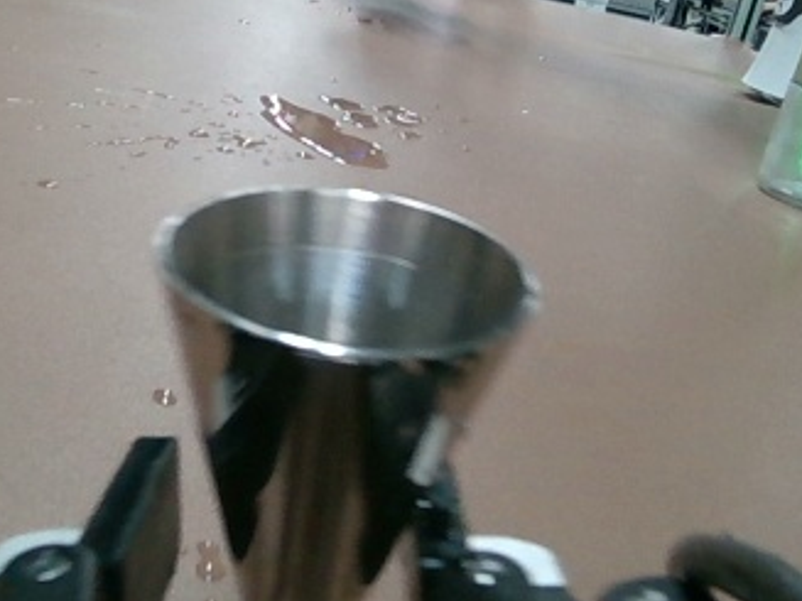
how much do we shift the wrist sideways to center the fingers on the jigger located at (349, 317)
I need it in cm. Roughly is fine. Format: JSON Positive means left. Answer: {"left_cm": -1}
